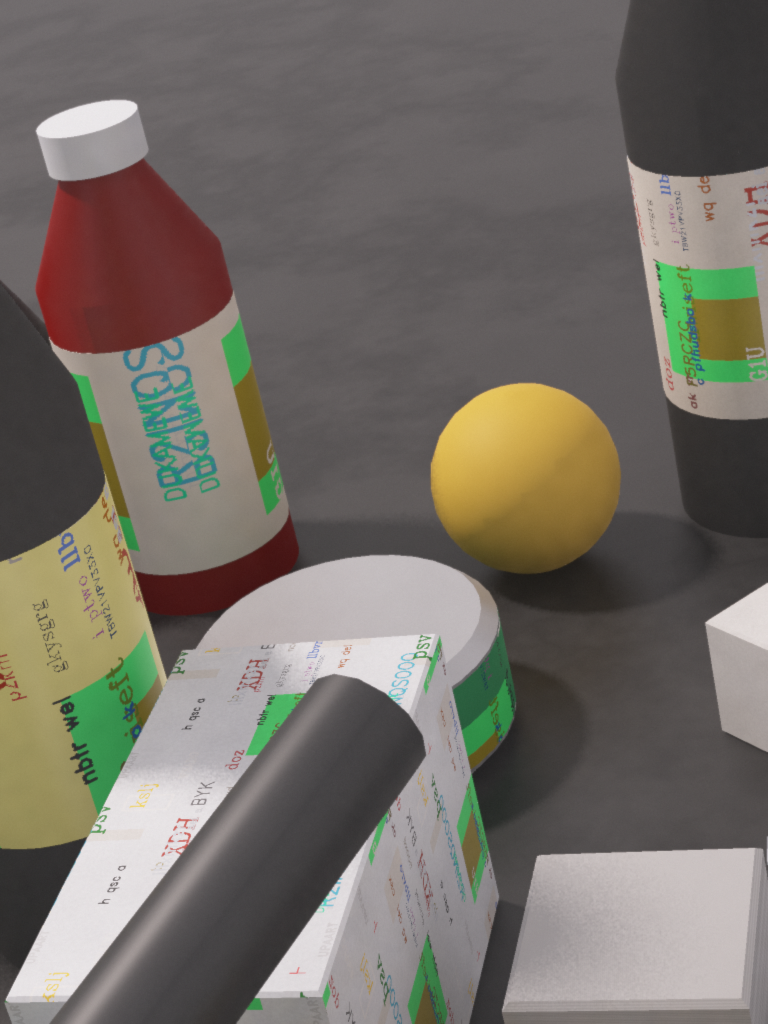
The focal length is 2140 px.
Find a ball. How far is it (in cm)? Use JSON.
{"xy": [525, 478], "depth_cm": 61.2}
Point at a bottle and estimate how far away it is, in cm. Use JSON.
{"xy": [160, 368], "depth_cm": 62.8}
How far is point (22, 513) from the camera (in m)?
0.466
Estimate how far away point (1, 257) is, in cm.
100.3
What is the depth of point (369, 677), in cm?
46.8
